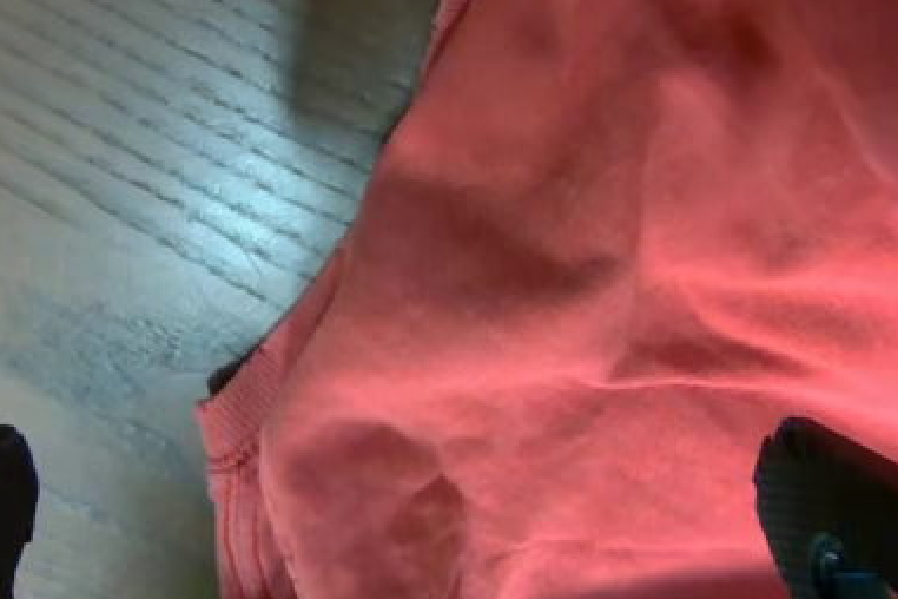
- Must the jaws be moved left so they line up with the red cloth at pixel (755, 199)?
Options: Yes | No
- No
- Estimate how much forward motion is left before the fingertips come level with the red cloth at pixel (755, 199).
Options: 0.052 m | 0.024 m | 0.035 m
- 0.052 m
